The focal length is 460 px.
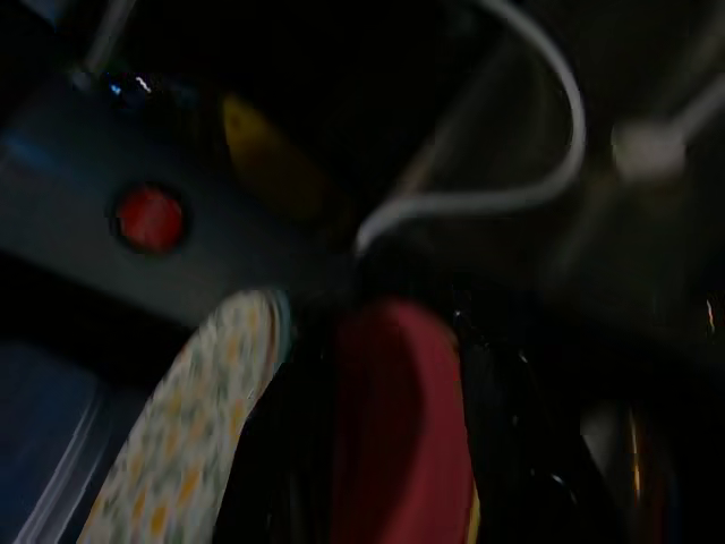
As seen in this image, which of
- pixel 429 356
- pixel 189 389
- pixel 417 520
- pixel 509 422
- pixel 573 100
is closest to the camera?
pixel 509 422

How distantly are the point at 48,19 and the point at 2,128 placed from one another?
0.226m

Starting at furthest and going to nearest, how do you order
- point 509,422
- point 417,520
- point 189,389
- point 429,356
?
point 189,389
point 429,356
point 417,520
point 509,422

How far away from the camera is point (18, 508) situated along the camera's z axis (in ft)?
1.060

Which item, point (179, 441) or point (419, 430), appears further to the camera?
point (179, 441)

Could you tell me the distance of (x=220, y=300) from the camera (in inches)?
12.64

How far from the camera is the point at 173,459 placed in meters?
0.262

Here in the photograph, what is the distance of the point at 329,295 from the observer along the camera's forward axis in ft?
1.171

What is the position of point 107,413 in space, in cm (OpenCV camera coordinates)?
(-21.3, 11.6, 37.3)

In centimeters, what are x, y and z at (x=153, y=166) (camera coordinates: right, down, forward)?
(-13.3, -7.0, 28.6)

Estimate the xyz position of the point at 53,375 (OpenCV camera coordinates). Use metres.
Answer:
(-0.258, 0.085, 0.373)

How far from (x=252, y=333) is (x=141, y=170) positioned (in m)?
0.128

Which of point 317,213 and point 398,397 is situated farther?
point 317,213

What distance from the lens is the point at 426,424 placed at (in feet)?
0.713

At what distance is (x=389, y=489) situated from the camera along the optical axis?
21.8 centimetres

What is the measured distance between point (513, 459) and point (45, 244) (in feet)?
0.998

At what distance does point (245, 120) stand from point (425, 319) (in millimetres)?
295

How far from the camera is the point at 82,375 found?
0.386 metres

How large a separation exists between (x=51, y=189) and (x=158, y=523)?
0.651 ft

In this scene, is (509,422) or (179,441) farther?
(179,441)

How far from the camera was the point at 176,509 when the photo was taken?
22.3 centimetres

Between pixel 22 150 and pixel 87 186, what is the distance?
0.038 m

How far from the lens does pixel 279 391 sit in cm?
7.7
